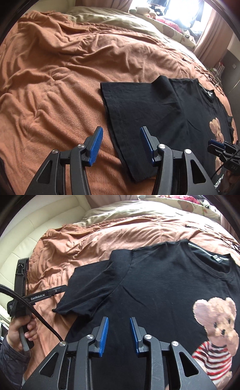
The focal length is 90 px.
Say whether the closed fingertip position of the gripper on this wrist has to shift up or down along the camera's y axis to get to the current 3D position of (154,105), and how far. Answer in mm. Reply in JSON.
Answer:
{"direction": "up", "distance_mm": 30}

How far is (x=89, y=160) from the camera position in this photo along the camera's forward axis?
63 mm

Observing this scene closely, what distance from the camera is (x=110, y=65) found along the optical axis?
0.228m

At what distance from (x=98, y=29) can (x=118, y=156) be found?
54.1 centimetres

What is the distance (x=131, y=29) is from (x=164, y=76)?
0.434 m

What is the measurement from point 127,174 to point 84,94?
5.99 inches

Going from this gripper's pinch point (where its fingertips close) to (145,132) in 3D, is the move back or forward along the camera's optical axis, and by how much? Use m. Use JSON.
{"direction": "back", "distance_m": 0.029}

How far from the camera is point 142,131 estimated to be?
4.19 inches

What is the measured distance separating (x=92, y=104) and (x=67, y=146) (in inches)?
3.27

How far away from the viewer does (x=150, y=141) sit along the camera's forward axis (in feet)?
0.283

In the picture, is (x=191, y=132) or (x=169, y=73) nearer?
(x=191, y=132)

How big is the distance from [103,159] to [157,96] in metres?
0.168

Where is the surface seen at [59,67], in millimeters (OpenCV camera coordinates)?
(-159, -93, 189)

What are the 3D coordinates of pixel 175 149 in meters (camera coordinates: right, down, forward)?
(0.099, 0.082, 0.130)

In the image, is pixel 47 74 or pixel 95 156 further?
pixel 47 74

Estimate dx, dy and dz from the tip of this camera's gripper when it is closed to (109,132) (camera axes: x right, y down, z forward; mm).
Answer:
(-17, 10, 4)

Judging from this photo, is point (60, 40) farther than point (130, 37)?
No

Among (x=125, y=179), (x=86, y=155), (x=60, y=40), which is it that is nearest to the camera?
(x=86, y=155)

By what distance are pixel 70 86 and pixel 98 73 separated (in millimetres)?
70

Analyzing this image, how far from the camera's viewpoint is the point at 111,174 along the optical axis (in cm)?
9.6

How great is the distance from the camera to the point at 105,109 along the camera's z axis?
0.153 m

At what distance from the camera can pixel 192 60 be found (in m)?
0.500

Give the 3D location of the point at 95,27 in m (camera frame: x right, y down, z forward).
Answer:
(-0.134, -0.398, 0.346)

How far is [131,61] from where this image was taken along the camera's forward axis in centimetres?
24.3

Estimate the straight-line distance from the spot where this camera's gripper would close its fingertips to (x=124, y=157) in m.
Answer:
0.044

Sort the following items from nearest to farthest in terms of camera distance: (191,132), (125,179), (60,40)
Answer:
1. (125,179)
2. (191,132)
3. (60,40)

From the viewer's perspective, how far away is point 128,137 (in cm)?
13.2
